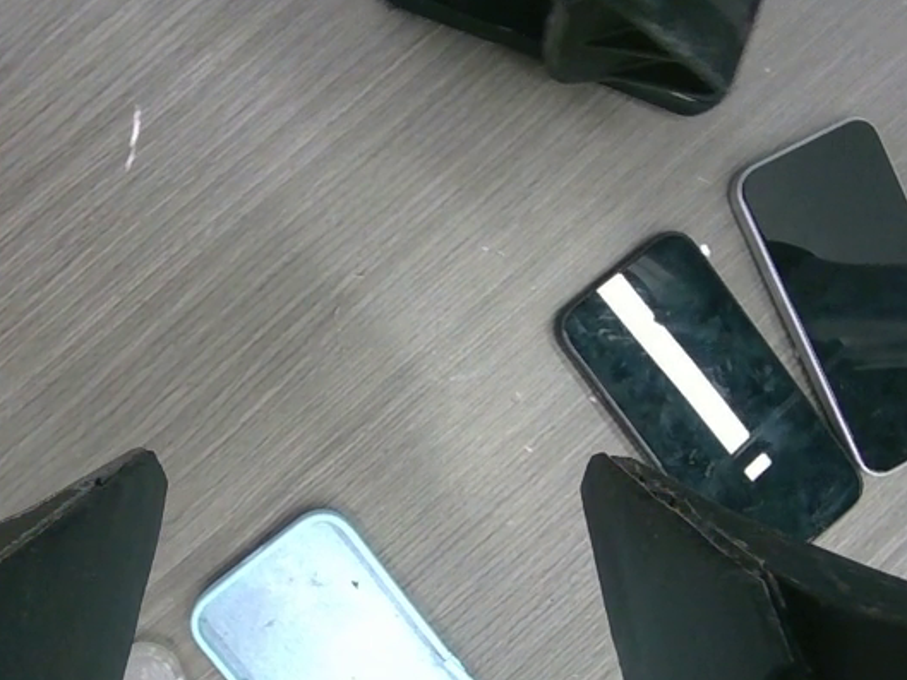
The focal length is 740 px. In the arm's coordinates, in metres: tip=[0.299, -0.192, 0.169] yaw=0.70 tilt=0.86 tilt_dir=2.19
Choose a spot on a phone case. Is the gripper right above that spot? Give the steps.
Phone case: pixel (316, 639)
Where the gripper would land: (353, 417)
Offset right in the image ≈ -0.016 m
Offset up in the image ≈ -0.092 m
Image right, in the arm's axes = (cos(yaw), sin(yaw)) = (cos(0.70), sin(0.70)) = (0.765, 0.644)
Image up, in the arm's axes = (-sin(yaw), cos(yaw)) = (-0.644, 0.765)
Move = offset right · image right + offset up · image up = -0.016 · (0.765, 0.644) + (-0.092) · (-0.644, 0.765) = (0.047, -0.081) m
Target = tip + move = (0.299, -0.192) + (0.047, -0.081) = (0.346, -0.273) m
Length of the move = √(0.047² + (-0.081)²) = 0.094 m
Lined up (within 0.02 m)? 0.094 ≥ 0.02, so no
